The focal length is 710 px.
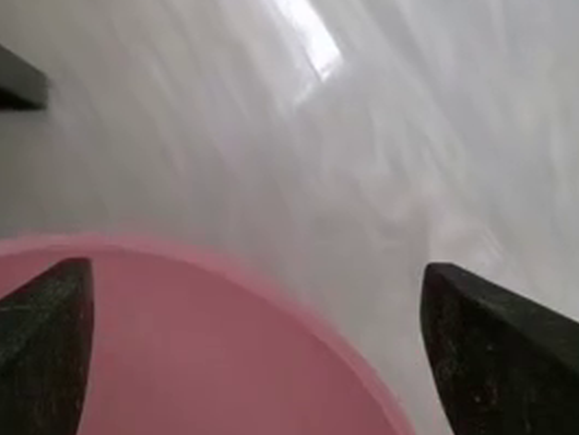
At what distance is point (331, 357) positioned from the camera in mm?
153

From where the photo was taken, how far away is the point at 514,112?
226 millimetres

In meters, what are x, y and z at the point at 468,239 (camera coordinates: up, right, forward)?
(-0.006, 0.054, 0.227)

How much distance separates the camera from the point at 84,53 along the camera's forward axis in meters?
0.214

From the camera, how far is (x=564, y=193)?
0.750 feet

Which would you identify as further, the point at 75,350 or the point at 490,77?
the point at 490,77

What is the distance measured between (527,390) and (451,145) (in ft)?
0.487

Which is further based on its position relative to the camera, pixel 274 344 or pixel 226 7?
pixel 226 7

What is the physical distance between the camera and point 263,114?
220 mm

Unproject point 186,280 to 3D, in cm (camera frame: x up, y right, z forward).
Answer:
(-1.4, -2.4, 16.1)

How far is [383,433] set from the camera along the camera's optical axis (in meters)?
0.157

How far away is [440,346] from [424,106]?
130mm

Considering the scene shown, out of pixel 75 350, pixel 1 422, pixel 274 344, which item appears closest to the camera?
pixel 1 422

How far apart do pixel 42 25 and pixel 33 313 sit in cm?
15.7

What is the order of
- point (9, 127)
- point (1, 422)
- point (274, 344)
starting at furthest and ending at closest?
1. point (9, 127)
2. point (274, 344)
3. point (1, 422)

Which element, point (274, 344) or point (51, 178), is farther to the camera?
point (51, 178)

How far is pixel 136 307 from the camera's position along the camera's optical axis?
189 millimetres

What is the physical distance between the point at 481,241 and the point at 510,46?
0.198ft

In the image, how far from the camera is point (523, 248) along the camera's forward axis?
0.750ft

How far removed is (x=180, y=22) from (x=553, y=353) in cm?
16.7

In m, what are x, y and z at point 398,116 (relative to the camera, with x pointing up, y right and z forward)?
(0.031, 0.033, 0.223)

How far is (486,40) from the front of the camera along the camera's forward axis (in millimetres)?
224

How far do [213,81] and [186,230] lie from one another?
0.155 ft
